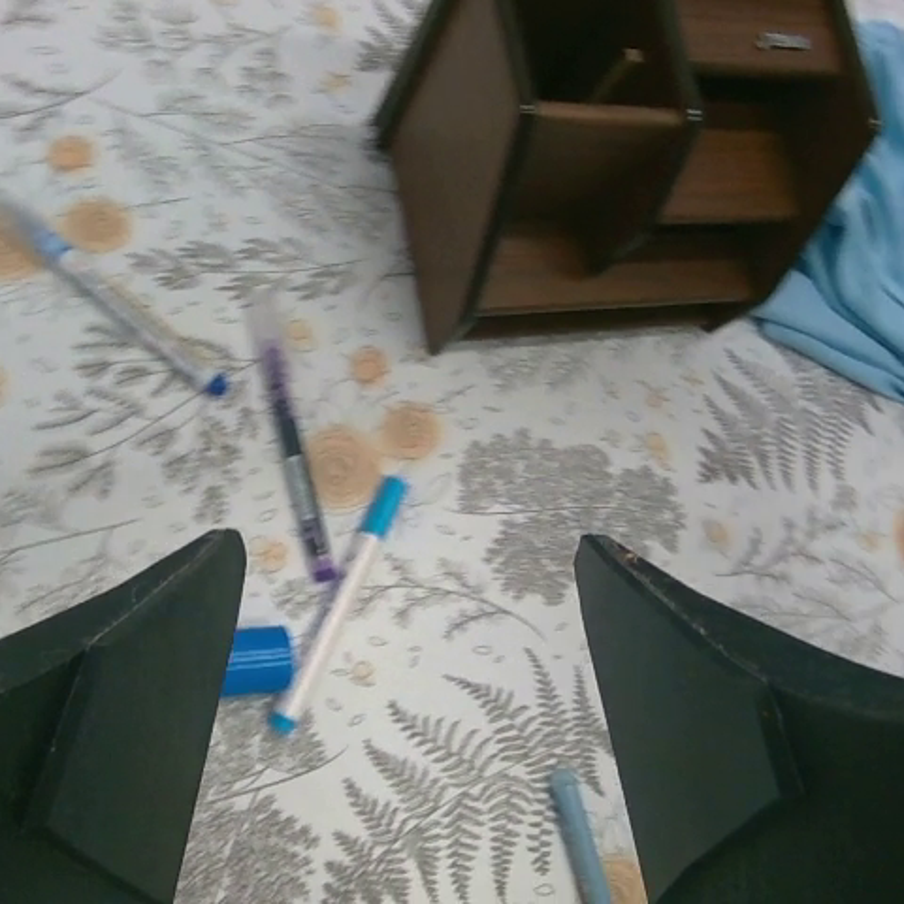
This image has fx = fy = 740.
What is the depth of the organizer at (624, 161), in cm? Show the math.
Real size ≈ 22.2 cm
Edge pixels: (397, 179), (872, 134)
Size in pixels = √((872 − 397)² + (179 − 134)²) = 477 px
Distance = focal length × real size ÷ size in pixels = 740 × 22.2 ÷ 477 = 34.4 cm
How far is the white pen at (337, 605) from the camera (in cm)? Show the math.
Real size ≈ 12.3 cm
Edge pixels: (278, 731), (399, 478)
Size in pixels = √((399 − 278)² + (731 − 478)²) = 280 px
Distance = focal length × real size ÷ size in pixels = 740 × 12.3 ÷ 280 = 32.5 cm
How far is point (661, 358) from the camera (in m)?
0.42
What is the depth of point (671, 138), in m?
0.30
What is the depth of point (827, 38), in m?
0.33
